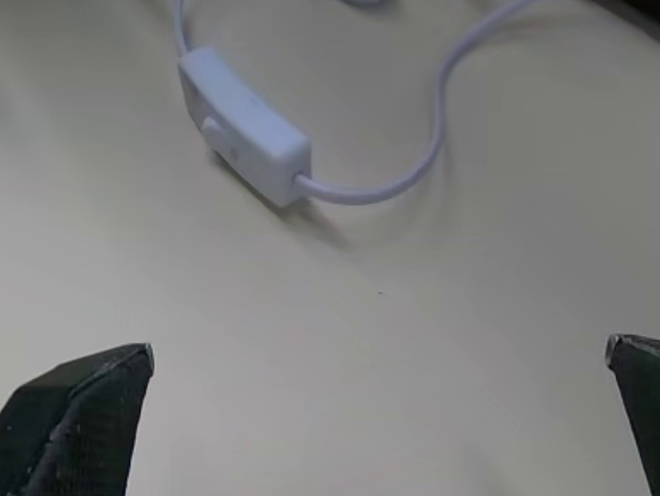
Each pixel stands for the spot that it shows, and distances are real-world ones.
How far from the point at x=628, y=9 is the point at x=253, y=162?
Measured in 3D, the distance from the point at x=253, y=162 to the point at x=628, y=9 is 21.4 cm.
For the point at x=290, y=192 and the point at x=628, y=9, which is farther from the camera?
Out of the point at x=290, y=192 and the point at x=628, y=9, the one further from the camera is the point at x=628, y=9.
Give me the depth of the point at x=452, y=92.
The scene depth at the point at x=452, y=92 is 27.2 cm.
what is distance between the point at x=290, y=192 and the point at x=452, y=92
Measured point to point, the point at x=290, y=192 and the point at x=452, y=92 are 9.3 cm apart.
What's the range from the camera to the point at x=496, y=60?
The camera is separated from the point at x=496, y=60 by 28.8 cm.
